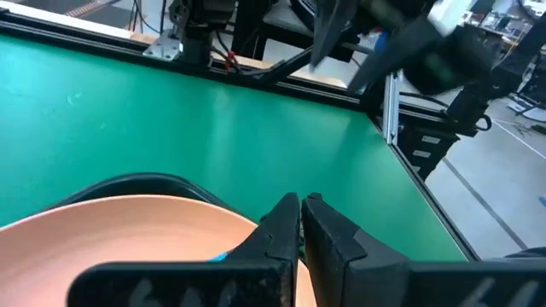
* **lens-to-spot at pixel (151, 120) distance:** 385 millimetres
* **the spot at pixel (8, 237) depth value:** 176 millimetres
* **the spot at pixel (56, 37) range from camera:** 478 millimetres
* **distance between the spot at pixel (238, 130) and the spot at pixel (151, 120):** 124 millimetres
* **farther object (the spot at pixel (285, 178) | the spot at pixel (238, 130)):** the spot at pixel (238, 130)
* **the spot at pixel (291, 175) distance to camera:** 372 millimetres
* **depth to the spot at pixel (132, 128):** 360 millimetres
